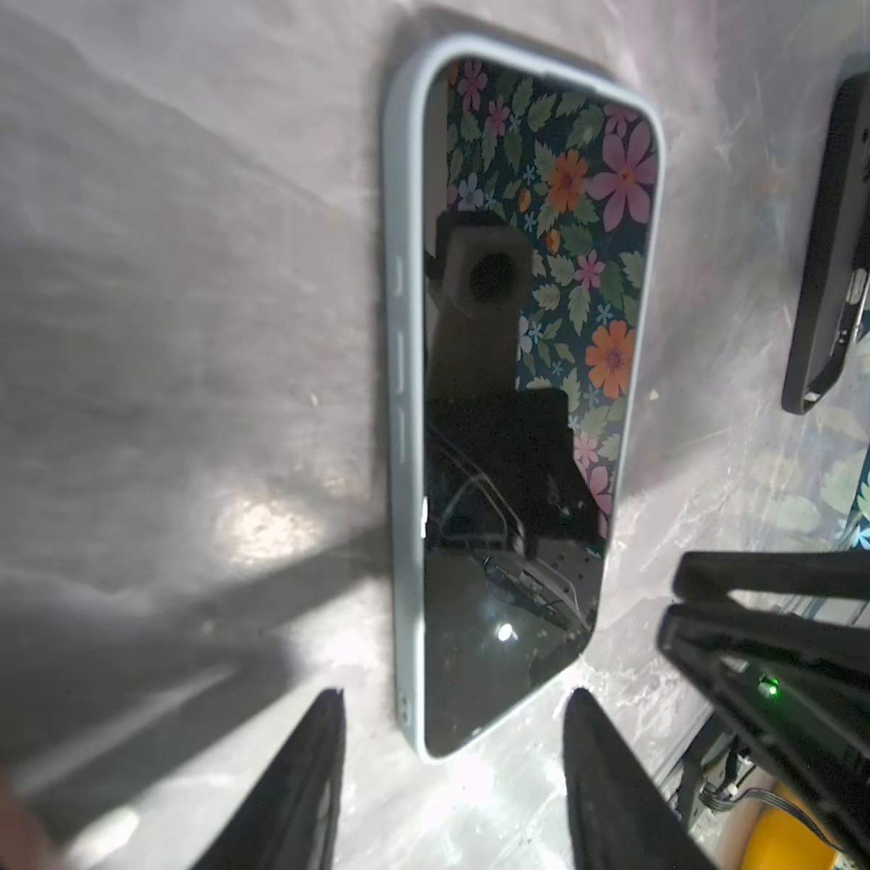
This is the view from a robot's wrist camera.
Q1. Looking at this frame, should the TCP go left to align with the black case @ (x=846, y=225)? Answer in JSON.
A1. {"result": false}

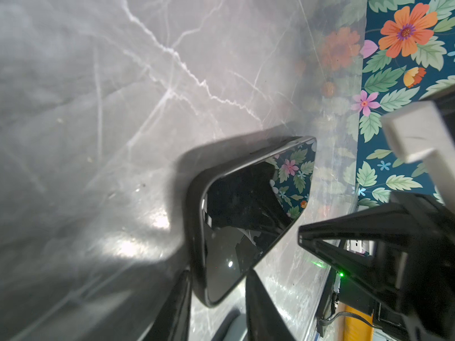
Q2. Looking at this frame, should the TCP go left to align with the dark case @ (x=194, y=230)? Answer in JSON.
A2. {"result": true}

